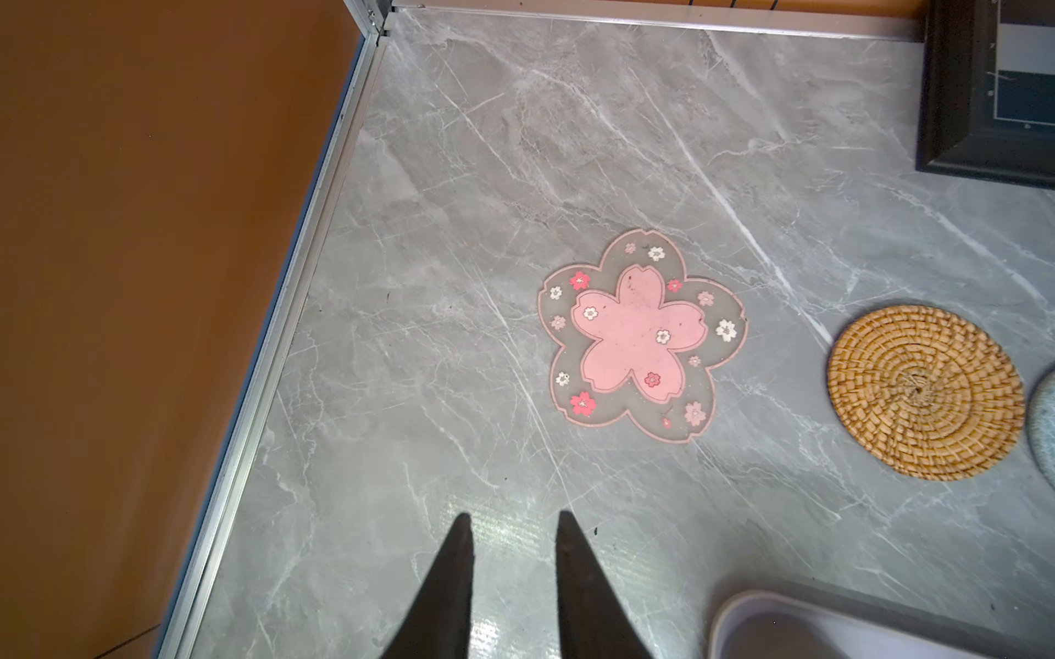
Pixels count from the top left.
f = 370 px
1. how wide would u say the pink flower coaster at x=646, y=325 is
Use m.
0.149 m
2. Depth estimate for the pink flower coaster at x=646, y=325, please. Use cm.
28.5 cm
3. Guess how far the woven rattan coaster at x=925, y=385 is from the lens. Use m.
0.247 m
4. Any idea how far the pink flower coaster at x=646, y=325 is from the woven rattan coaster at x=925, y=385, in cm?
18.1 cm
